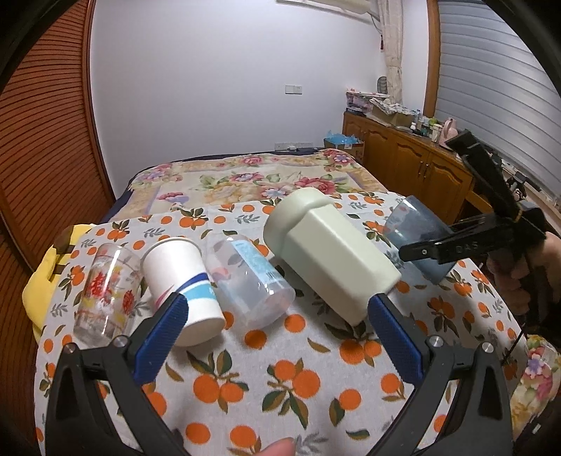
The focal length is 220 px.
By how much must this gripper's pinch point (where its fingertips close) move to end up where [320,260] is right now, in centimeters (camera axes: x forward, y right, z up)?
(5.7, 3.7, 1.1)

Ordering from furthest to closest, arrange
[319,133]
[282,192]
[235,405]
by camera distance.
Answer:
[319,133] > [282,192] > [235,405]

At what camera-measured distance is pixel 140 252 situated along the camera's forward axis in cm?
26.3

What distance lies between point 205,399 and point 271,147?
2.231 meters

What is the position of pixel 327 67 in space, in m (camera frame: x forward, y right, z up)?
(1.663, 0.489, 1.678)

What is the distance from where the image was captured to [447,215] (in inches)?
44.00

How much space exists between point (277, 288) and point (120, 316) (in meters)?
0.154

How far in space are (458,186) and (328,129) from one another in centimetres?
153.6

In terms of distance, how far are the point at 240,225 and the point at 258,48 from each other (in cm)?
200.2

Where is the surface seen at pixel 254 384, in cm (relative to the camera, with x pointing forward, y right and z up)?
(15.1, -2.1, -12.9)

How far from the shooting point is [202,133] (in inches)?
71.68

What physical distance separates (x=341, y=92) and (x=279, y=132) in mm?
830

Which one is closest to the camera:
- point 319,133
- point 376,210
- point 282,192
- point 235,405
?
point 235,405

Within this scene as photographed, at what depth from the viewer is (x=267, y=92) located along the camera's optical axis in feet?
5.683

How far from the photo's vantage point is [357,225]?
0.337 m

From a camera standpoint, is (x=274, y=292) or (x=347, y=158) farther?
(x=347, y=158)

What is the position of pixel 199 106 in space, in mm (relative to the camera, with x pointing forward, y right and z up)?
(1647, -739, 1168)

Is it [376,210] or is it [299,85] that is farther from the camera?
[299,85]

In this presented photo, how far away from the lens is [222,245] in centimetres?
20.6

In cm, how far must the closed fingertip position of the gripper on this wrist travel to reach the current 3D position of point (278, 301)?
5.7

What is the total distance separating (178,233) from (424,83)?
2.257m

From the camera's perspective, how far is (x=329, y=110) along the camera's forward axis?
1985 mm

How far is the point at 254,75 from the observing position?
1594mm

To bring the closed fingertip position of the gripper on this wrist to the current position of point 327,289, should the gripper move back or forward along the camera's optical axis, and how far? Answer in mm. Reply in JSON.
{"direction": "forward", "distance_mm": 57}

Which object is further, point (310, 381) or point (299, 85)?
point (299, 85)

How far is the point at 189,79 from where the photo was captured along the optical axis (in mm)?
1448

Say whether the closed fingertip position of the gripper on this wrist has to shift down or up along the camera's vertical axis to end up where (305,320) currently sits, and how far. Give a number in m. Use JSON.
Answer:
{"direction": "down", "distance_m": 0.054}
